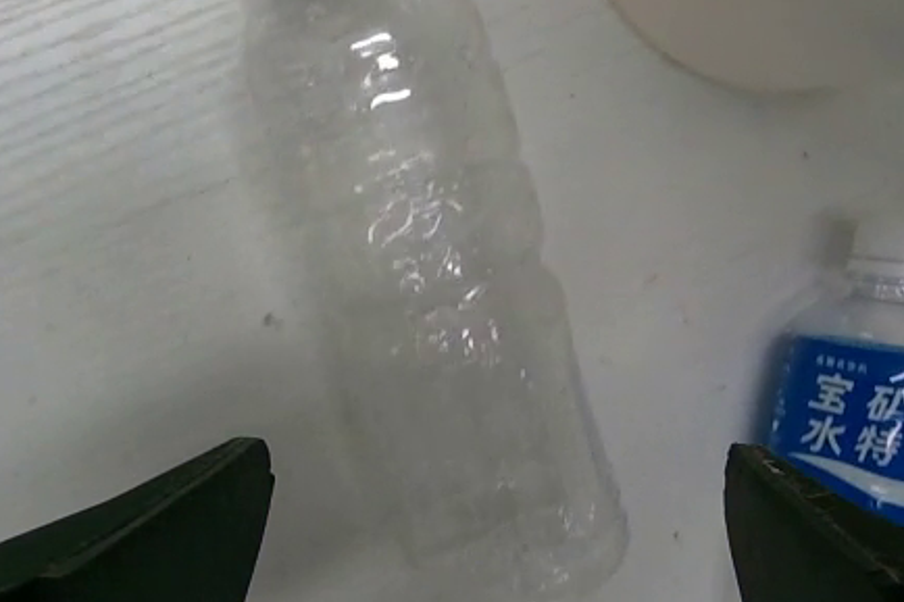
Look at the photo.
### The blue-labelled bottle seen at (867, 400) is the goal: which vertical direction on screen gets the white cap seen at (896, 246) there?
down

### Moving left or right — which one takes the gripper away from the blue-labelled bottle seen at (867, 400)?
left

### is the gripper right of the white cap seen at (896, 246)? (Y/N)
N

